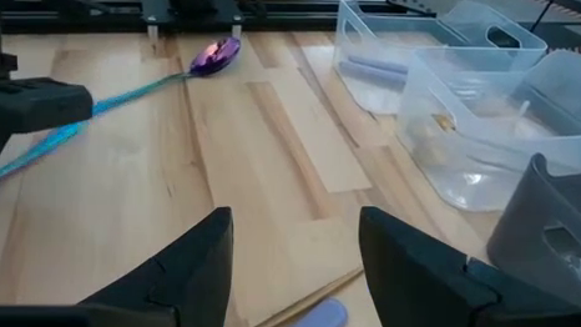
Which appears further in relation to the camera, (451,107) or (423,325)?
(451,107)

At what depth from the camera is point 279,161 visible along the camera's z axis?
1.157ft

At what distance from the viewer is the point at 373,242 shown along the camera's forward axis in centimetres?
9.8

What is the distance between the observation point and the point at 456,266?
74 millimetres

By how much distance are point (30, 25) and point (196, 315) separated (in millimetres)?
516

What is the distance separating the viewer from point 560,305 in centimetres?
6.4

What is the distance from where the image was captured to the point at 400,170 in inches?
14.56

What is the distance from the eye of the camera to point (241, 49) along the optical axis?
0.501 m

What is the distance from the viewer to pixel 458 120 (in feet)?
1.011

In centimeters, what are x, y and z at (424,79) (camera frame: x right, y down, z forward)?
(11.4, -7.2, 35.1)

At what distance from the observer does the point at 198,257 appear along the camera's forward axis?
7.3 cm

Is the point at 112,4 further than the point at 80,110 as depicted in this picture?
Yes

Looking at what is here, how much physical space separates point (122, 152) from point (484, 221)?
301 mm

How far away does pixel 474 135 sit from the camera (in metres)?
0.294

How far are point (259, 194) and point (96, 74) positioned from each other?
0.235 meters

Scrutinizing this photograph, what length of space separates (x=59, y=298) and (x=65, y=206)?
7.4 centimetres

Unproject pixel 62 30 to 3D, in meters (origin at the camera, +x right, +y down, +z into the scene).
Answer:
(-0.274, -0.160, 0.462)

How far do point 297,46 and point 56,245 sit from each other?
37.7 centimetres

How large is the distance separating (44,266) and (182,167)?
4.83 inches

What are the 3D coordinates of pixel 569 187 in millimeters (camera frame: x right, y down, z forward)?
(207, 18, 313)

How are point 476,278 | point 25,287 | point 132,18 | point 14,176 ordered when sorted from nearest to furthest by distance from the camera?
point 476,278 → point 25,287 → point 14,176 → point 132,18

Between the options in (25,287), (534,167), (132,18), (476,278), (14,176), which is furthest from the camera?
(132,18)

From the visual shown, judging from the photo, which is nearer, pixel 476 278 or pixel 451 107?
pixel 476 278
